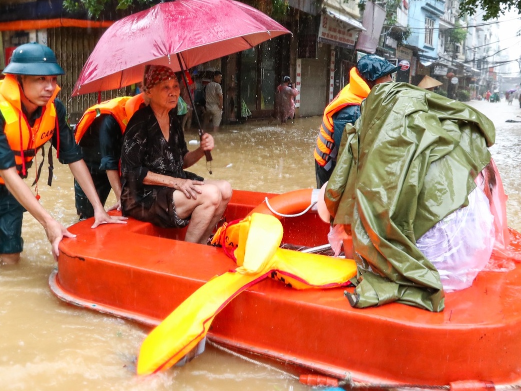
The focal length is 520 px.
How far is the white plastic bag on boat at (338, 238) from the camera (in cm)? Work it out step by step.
Edges: (337, 224), (337, 256)
Actual span ≈ 16.9 cm
Span in the image = 256 - 224 = 32 px
Depth = focal length * actual span / span in the image = 520 * 16.9 / 32 = 274.6 cm
